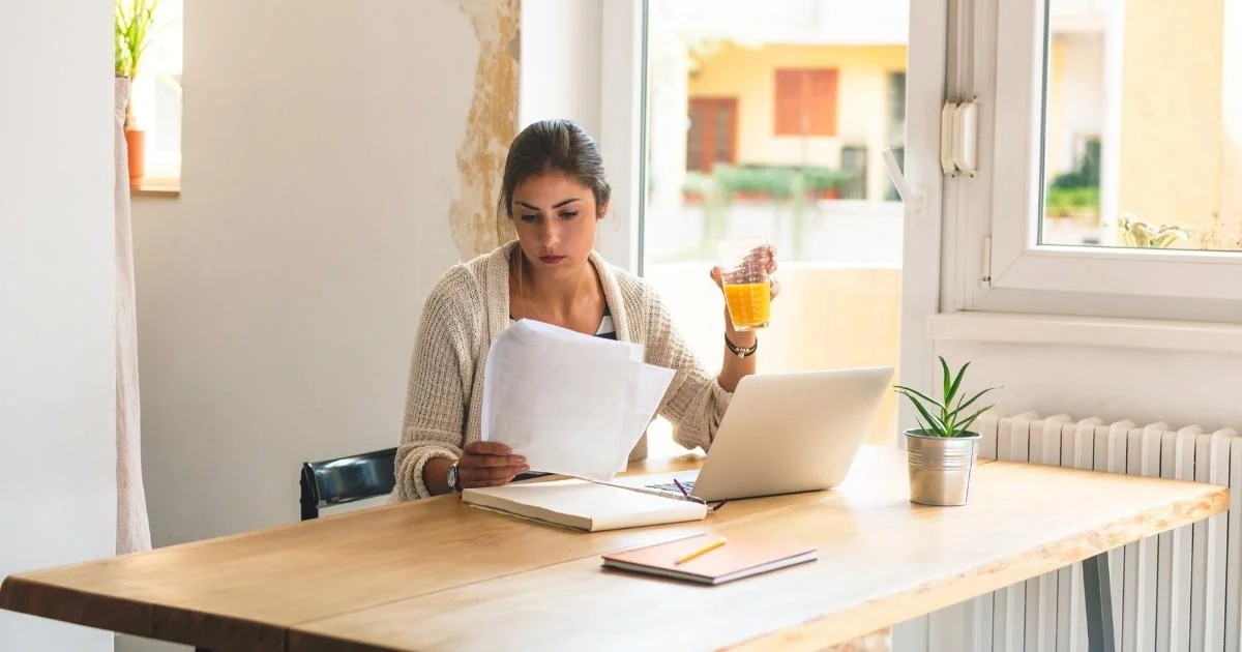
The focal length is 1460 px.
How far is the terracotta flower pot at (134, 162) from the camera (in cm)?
347.7
